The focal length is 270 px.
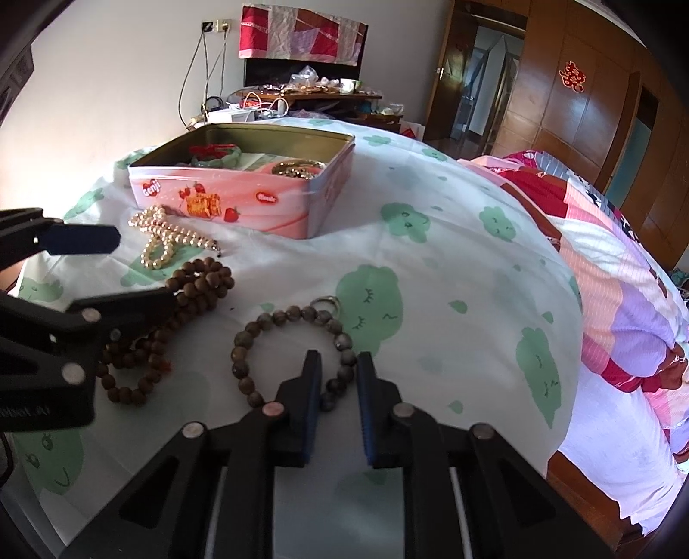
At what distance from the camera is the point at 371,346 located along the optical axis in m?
0.14

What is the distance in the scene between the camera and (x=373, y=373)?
0.10 meters

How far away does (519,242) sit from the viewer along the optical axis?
22.2cm

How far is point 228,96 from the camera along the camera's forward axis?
1120 mm

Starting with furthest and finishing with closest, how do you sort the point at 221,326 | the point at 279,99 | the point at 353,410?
the point at 279,99, the point at 221,326, the point at 353,410

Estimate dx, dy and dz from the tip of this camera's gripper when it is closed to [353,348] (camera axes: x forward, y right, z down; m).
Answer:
(0.003, 0.008, -0.008)

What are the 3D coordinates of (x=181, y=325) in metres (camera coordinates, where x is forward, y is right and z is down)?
(0.127, -0.085, 0.018)

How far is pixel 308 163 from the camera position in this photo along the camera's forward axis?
24.9 centimetres

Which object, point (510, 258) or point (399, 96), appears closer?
point (510, 258)

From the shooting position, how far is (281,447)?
0.201 feet

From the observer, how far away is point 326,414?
104mm

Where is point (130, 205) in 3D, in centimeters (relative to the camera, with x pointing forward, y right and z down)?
(20.1, -21.4, -9.1)

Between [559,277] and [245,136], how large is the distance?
0.39m

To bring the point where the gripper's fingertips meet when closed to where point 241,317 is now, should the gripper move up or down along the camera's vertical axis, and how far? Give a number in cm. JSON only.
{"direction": "up", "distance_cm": 2.3}

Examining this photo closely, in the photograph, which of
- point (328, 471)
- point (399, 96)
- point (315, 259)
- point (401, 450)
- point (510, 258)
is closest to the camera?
point (401, 450)

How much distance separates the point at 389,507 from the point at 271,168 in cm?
28.1

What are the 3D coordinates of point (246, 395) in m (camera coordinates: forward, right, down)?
(0.107, -0.040, 0.046)

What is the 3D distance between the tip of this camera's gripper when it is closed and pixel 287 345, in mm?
27

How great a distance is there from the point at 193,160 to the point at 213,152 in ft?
0.08

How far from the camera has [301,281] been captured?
162 mm

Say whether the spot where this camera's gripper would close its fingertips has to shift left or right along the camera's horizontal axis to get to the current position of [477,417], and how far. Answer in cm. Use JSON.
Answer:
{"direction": "right", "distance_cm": 6.7}

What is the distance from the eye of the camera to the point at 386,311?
15.2 centimetres

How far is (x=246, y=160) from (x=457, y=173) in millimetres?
287

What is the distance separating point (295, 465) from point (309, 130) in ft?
1.00

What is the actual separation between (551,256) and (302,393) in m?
0.28

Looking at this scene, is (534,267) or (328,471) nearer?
(328,471)

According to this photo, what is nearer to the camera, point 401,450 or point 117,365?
point 401,450
